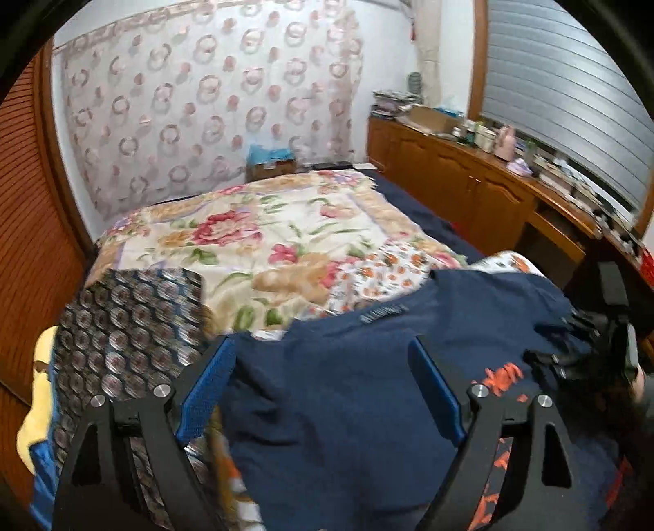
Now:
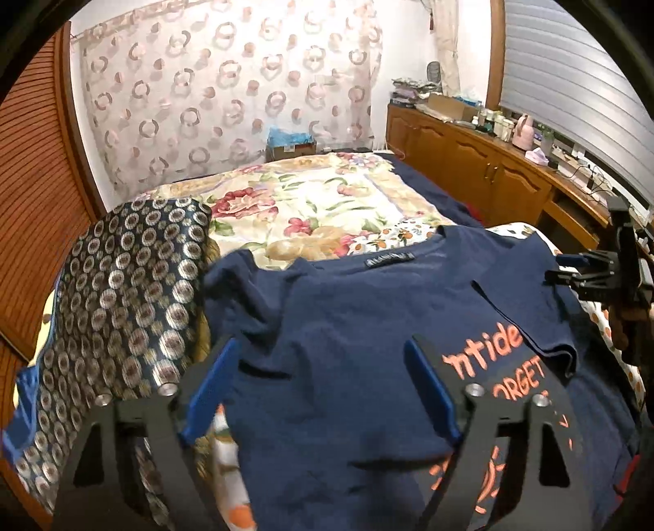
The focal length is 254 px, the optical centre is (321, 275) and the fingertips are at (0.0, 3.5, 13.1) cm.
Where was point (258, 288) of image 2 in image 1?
[262, 368]
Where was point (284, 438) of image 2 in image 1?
[299, 498]
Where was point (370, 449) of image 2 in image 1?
[377, 501]
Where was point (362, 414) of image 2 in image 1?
[368, 472]
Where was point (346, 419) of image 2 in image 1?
[354, 477]
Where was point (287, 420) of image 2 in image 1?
[301, 481]
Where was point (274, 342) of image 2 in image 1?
[280, 414]
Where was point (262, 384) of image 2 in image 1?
[273, 452]
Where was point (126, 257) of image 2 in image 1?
[120, 336]
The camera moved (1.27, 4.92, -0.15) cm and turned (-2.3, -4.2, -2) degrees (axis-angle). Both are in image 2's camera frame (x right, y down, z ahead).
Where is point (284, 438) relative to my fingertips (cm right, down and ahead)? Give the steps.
In image 1: (299, 498)
Lens distortion: too large to triangulate
Depth by eye ≈ 13.7 cm
Right of the camera ≈ -2.4 cm
Down from the camera ≈ 10.5 cm
From the fingertips = (right, down, depth) − fingertips = (-2.4, 10.5, 13.7) − (0.0, 3.5, 13.1) = (-2.4, 7.0, 0.6) cm
Between the fingers? no
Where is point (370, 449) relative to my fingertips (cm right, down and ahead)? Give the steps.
In image 1: (377, 501)
Lens distortion: too large to triangulate
Depth by eye ≈ 13.2 cm
Right of the camera ≈ 3.1 cm
Down from the camera ≈ 11.2 cm
From the fingertips = (right, down, depth) − fingertips = (3.1, 11.2, 13.2) − (0.0, 3.5, 13.1) = (3.1, 7.7, 0.1) cm
Between the fingers? no
